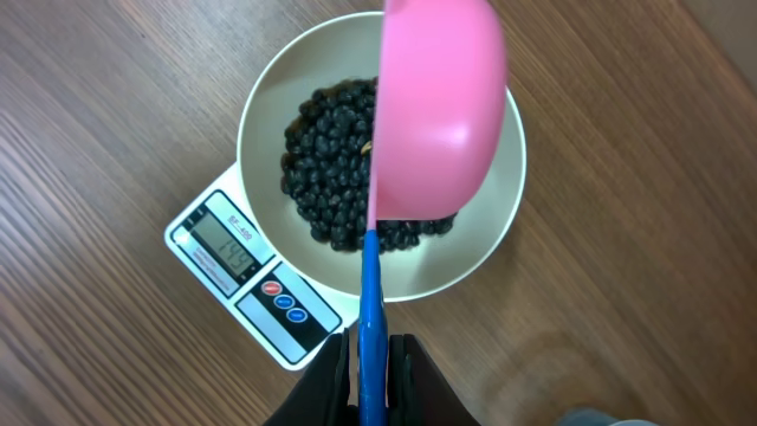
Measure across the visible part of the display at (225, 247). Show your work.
True size ~ 5.1 cm
Opposite edges: (200, 220), (245, 269)
Apparent size = sqrt((245 - 200)**2 + (269 - 220)**2) = 67 px
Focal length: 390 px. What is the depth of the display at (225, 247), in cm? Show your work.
Depth = focal length * true size / apparent size = 390 * 5.1 / 67 = 29.7 cm
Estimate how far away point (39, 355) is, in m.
0.303
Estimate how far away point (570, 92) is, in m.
0.338
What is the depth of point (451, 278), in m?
0.225
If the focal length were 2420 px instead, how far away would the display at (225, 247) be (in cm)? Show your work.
Depth = focal length * true size / apparent size = 2420 * 5.1 / 67 = 184.2 cm
